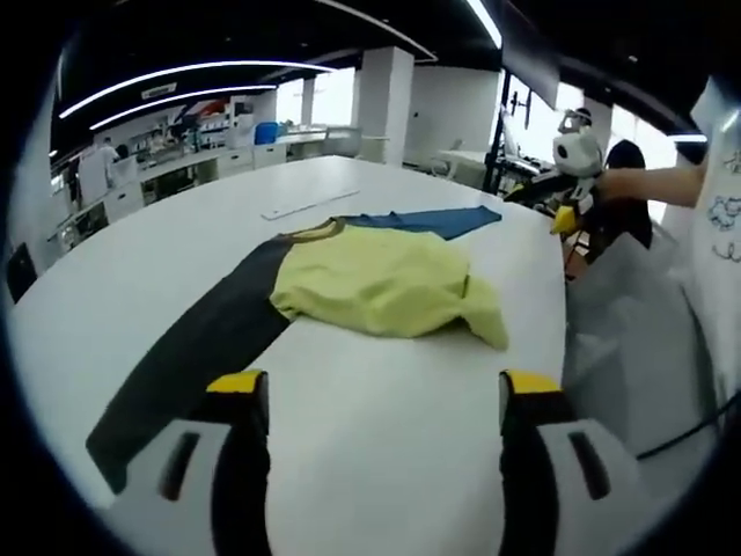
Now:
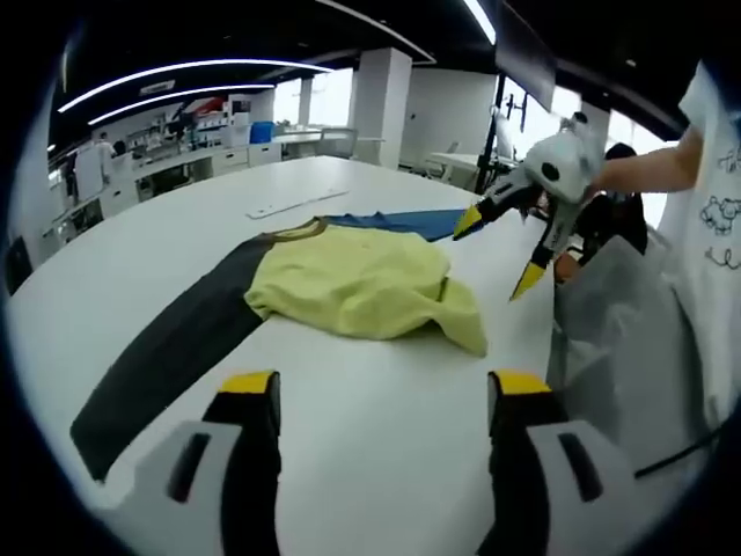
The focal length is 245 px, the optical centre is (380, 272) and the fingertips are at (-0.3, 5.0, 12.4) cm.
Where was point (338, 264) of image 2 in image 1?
[361, 264]
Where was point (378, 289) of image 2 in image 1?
[404, 287]
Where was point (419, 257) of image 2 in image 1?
[441, 256]
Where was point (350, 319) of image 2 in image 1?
[378, 318]
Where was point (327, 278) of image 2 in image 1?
[352, 278]
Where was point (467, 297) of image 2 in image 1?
[488, 293]
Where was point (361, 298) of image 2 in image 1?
[388, 297]
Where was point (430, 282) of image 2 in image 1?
[454, 279]
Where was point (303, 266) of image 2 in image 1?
[327, 267]
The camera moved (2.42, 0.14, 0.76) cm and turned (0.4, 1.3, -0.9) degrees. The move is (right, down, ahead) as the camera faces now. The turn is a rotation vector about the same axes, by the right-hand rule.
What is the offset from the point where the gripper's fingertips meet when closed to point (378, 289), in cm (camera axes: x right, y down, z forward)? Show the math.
Same point in image 1: (404, 287)
Lens distortion: small
Without the rotation = (404, 287) rotated by (-0.4, -1.3, 0.9) degrees = (398, 289)
Parallax in x = 398 - 378 = 20 px
Pixels from centre = 398 - 380 = 18 px
Depth = (focal length * move right - pixels from centre * move ahead) / parallax = (245 * 2.42 - 18 * 0.76) / 20 = (592.9 - 13.68) / 20 = 579.22 / 20 = 29.0 cm
Right of the camera = (x - centre x) * depth / focal length = (378 - 380) * 29.0 / 245 = -0.2 cm
Down from the camera = (y - centre y) * depth / focal length = (289 - 272) * 29.0 / 245 = 2.0 cm
From the fingertips = (right, down, depth) - fingertips = (-0.2, 2.0, 29.0) - (-0.3, 5.0, 12.4) = (0.1, -3.0, 16.6) cm
Between the fingers? no
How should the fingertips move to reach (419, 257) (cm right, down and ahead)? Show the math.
Same point in image 1: (441, 256)
Lens distortion: small
Without the rotation = (441, 256) rotated by (-0.4, -1.3, 0.9) degrees = (435, 259)
Parallax in x = 435 - 419 = 16 px
Pixels from centre = 435 - 380 = 55 px
Depth = (focal length * move right - pixels from centre * move ahead) / parallax = (245 * 2.42 - 55 * 0.76) / 16 = (592.9 - 41.8) / 16 = 551.1 / 16 = 34.4 cm
Right of the camera = (x - centre x) * depth / focal length = (419 - 380) * 34.4 / 245 = 5.5 cm
Down from the camera = (y - centre y) * depth / focal length = (257 - 272) * 34.4 / 245 = -2.1 cm
From the fingertips = (right, down, depth) - fingertips = (5.5, -2.1, 34.4) - (-0.3, 5.0, 12.4) = (5.8, -7.1, 22.0) cm
Between the fingers? no
